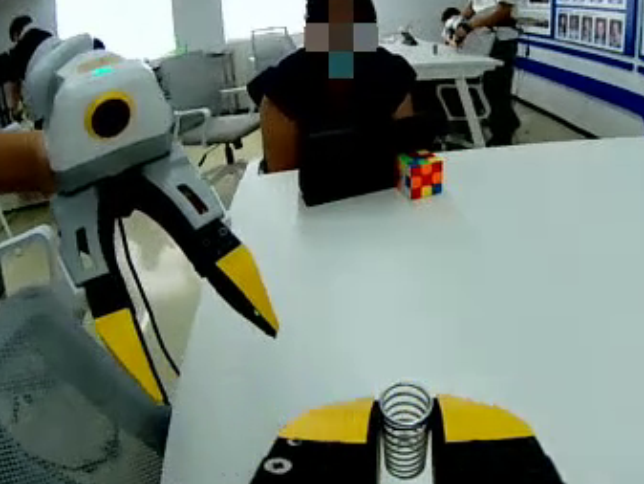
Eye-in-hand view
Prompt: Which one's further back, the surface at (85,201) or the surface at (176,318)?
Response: The surface at (176,318), by depth.

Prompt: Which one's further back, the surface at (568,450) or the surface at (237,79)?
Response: The surface at (237,79), by depth.

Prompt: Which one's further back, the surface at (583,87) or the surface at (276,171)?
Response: The surface at (583,87), by depth.

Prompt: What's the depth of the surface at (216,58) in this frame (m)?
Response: About 4.11 meters from the camera.

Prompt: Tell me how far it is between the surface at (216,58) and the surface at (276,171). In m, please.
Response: Straight line: 3.81 meters.

